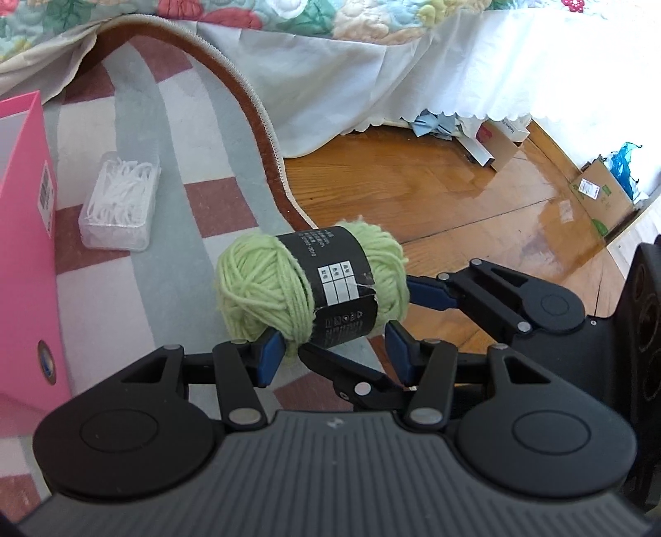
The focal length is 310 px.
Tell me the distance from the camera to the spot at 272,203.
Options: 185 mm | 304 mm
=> 304 mm
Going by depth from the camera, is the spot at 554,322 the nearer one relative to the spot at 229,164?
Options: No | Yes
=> Yes
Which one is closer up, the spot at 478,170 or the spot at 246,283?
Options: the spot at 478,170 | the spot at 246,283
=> the spot at 246,283
